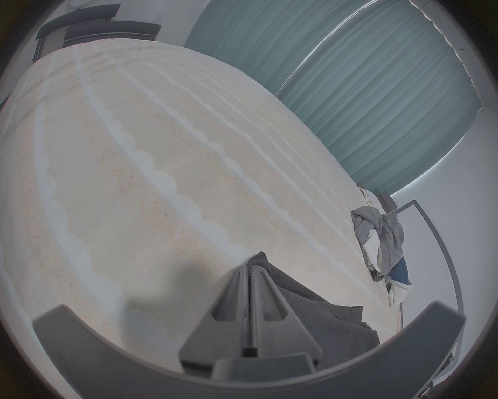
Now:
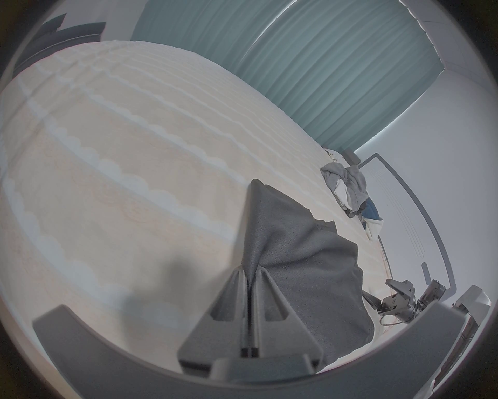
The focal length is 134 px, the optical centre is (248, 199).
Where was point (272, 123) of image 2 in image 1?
[300, 147]
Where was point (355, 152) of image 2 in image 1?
[391, 196]
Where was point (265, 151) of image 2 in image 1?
[271, 177]
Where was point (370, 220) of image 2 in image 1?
[397, 283]
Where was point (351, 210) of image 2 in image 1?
[379, 273]
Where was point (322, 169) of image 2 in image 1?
[353, 213]
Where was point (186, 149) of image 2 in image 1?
[127, 154]
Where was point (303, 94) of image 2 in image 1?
[344, 125]
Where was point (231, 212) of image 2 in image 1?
[133, 270]
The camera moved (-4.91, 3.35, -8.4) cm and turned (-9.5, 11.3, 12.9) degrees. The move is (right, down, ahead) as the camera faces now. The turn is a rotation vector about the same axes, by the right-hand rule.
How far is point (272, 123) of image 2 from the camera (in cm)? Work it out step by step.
Same point in image 1: (300, 147)
Lens distortion: too large to triangulate
Depth by eye ≈ 45.2 cm
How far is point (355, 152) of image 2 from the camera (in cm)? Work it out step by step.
Same point in image 1: (391, 196)
Lens distortion: too large to triangulate
Depth by eye ≈ 139.8 cm
